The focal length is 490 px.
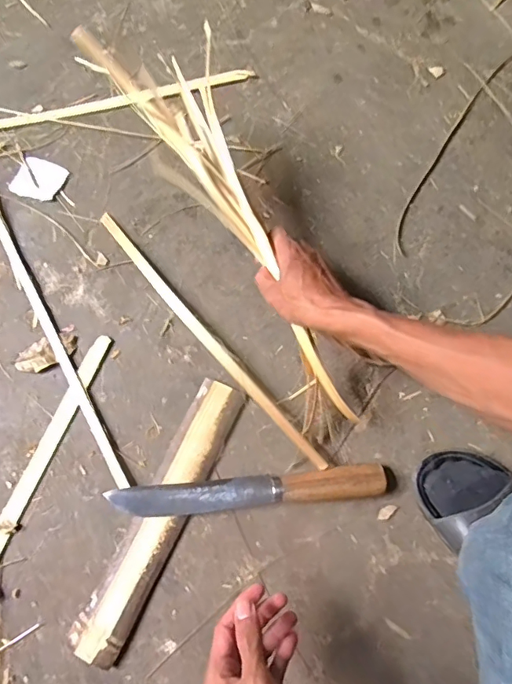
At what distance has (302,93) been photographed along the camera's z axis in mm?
700

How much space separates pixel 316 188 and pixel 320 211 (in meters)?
0.036

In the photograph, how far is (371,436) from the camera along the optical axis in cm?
57.1

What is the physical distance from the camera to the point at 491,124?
689mm

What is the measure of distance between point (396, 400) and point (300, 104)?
0.436 meters

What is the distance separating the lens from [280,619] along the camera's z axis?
1.485 feet

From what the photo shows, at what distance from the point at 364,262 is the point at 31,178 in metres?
0.463

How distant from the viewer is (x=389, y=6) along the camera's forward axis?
73.9 centimetres

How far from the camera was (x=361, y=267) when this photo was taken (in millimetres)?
628

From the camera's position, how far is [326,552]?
0.534 metres

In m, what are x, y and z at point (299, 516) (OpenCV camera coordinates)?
(0.049, 0.196, 0.545)

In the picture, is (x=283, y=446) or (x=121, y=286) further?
(x=121, y=286)

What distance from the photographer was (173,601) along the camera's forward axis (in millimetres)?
522

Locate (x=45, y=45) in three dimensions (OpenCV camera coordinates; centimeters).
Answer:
(-31.1, -43.7, 72.0)

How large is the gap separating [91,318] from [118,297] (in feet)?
0.138

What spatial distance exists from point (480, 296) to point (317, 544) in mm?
365

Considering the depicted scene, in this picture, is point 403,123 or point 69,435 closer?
point 69,435

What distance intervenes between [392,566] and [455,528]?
80 millimetres

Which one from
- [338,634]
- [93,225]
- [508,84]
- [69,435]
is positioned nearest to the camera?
[338,634]

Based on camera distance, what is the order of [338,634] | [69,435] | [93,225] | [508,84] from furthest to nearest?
[508,84], [93,225], [69,435], [338,634]

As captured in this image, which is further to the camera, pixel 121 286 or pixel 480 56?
pixel 480 56

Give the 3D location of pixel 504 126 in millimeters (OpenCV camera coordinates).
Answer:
(351, -304, 687)

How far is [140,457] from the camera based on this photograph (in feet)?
1.850
